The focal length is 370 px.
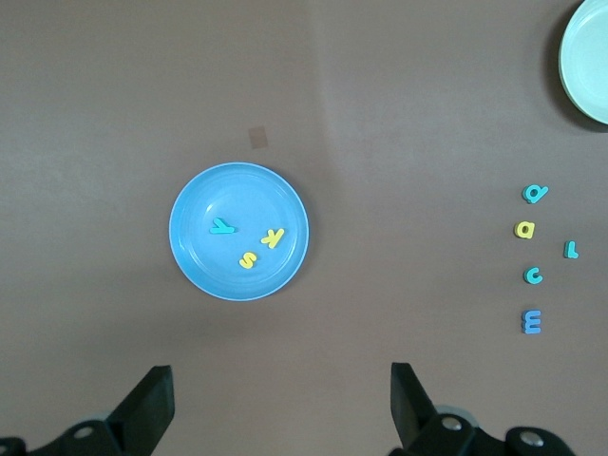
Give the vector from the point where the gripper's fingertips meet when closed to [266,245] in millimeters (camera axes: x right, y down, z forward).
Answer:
(-49, -43, 378)

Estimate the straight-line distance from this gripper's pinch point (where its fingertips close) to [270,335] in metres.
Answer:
0.413

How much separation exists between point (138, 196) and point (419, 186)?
41.3 centimetres

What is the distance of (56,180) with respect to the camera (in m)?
0.535

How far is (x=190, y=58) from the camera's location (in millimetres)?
518

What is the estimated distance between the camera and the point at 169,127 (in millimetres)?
528

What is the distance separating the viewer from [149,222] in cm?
54.3

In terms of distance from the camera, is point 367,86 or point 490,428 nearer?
point 367,86

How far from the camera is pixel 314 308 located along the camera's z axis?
559 millimetres

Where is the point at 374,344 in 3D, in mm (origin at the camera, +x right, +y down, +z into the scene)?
(104, 173, 566)

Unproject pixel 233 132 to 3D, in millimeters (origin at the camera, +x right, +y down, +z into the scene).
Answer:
(-106, -144, 530)

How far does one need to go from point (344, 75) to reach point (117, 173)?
0.358 meters

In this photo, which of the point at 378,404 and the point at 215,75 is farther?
the point at 378,404

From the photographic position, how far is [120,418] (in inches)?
4.48

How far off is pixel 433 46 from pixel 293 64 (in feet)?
0.662

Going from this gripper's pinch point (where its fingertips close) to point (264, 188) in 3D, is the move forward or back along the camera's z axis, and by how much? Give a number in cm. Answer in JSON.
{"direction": "forward", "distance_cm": 36.9}

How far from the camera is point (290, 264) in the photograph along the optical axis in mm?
538

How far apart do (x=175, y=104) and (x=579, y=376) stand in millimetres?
744

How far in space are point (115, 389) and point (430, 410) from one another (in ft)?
1.962

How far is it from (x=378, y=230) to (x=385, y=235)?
1.2 centimetres

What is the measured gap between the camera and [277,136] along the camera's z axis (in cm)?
53.1

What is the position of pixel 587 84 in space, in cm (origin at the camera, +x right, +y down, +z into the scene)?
(40.0, -21.1, 52.1)

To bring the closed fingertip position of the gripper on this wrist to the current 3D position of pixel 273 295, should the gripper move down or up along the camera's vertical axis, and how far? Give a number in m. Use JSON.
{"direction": "down", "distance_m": 0.034}

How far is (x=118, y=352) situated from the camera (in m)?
0.563

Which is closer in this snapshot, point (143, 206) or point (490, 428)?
point (143, 206)
